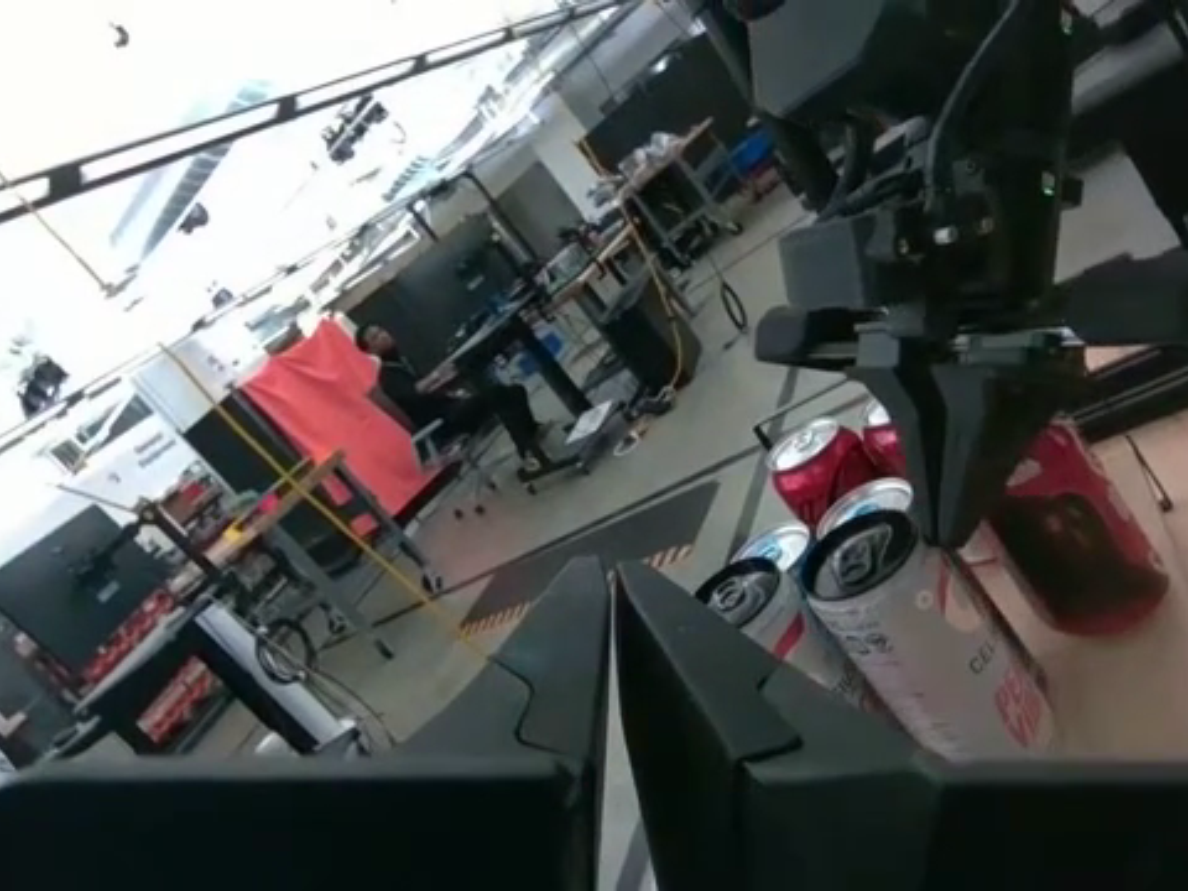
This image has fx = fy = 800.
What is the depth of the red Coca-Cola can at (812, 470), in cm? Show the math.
Real size ≈ 6.2 cm
Opposite edges: (781, 494), (858, 436)
Size in pixels = √((858 - 781)² + (494 - 436)²) = 96 px
Depth = focal length · real size / size in pixels = 800 · 6.2 / 96 = 51.7 cm
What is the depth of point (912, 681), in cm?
33.2
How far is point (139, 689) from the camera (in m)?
2.893
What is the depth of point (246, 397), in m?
4.901
